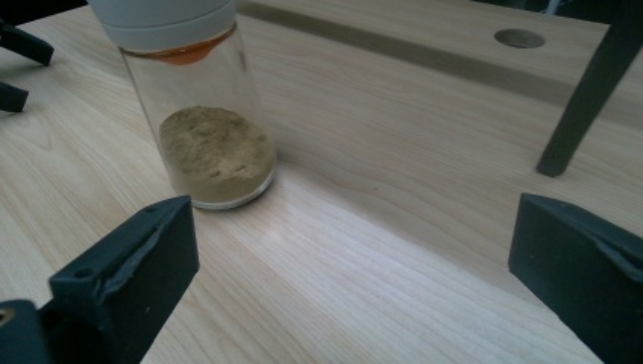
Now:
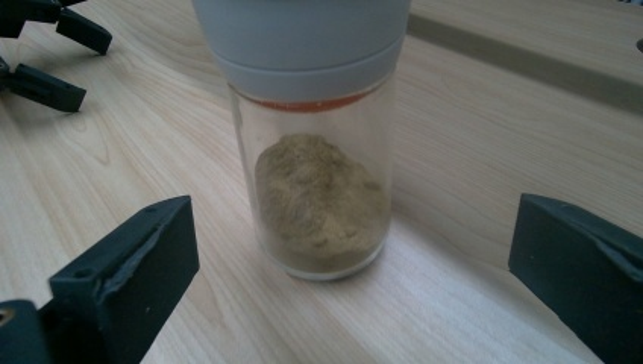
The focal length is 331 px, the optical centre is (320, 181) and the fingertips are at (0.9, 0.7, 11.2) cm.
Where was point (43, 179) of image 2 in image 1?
out of view
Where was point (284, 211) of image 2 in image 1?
[187, 155]
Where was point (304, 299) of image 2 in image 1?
[208, 225]
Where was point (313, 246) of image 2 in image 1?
[208, 176]
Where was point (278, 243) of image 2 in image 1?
[180, 176]
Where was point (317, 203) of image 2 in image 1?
[215, 150]
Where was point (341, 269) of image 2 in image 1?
[235, 197]
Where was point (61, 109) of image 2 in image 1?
[5, 110]
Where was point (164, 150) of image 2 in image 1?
[101, 135]
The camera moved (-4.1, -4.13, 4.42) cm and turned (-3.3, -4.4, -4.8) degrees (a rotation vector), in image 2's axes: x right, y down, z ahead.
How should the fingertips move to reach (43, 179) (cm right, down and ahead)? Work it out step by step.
Match in image 1: out of view, so can't triangulate
Estimated depth ~ 19.1 cm
Right of the camera ~ -16.2 cm
Down from the camera ~ -0.1 cm
From the fingertips = (right, down, depth) - fingertips = (-16.2, -0.1, 19.1) - (0.9, 0.7, 11.2) = (-17.1, -0.8, 7.9) cm
Between the fingers? no
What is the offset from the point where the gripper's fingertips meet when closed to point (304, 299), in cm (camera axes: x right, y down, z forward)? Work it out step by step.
Match in image 1: (208, 225)
Lens distortion: small
With the camera's turn undone = (208, 225) rotated by (3.3, 4.4, 4.8) degrees = (234, 197)
Parallax in y = 197 - 299 = -102 px
Pixels from centre = 197 - 181 = 16 px
Depth = (focal length * move down - pixels from centre * move ahead) / parallax = (331 * (-4.13) - 16 * 4.42) / (-102) = (-1367.03 - 70.72) / (-102) = -1437.75 / (-102) = 14.1 cm
Right of the camera = (x - centre x) * depth / focal length = (304 - 320) * 14.1 / 331 = -0.7 cm
Down from the camera = (y - centre y) * depth / focal length = (299 - 181) * 14.1 / 331 = 5.0 cm
From the fingertips = (right, down, depth) - fingertips = (-0.7, 5.0, 14.1) - (0.9, 0.7, 11.2) = (-1.6, 4.3, 2.9) cm
Between the fingers? no
